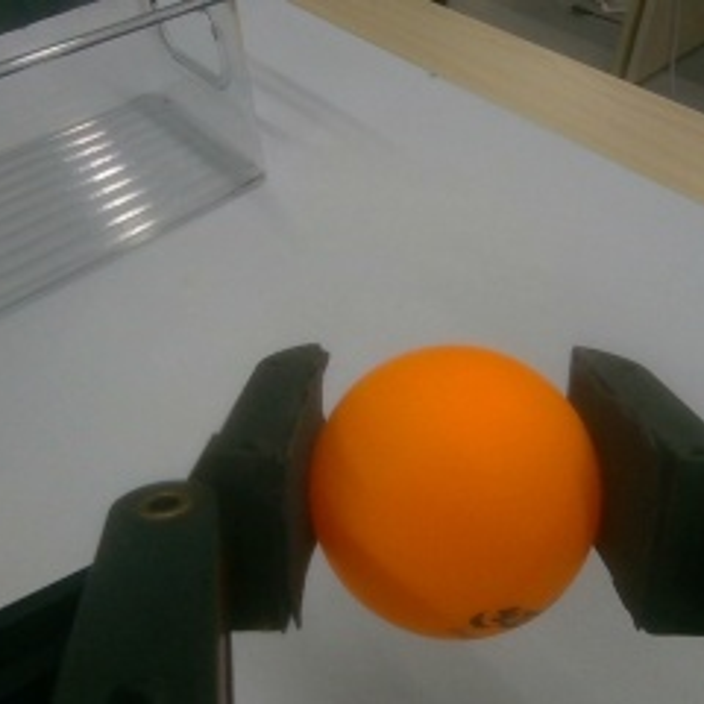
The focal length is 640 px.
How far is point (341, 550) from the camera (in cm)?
7.1
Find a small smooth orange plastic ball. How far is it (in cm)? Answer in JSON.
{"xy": [453, 470], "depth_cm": 6.4}
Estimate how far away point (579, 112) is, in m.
0.327
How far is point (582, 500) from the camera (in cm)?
7.1
